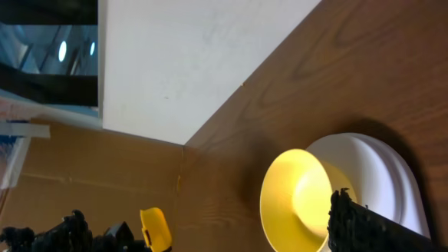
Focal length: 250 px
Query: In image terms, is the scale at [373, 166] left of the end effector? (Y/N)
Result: N
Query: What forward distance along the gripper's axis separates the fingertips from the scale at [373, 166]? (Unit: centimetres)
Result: 13.0 centimetres
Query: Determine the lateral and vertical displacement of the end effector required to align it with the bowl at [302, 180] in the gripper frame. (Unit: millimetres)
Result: Right by 128 millimetres and down by 108 millimetres
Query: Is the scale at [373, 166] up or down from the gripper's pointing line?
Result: Down
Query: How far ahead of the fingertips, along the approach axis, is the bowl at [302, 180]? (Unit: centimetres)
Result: 19.1 centimetres
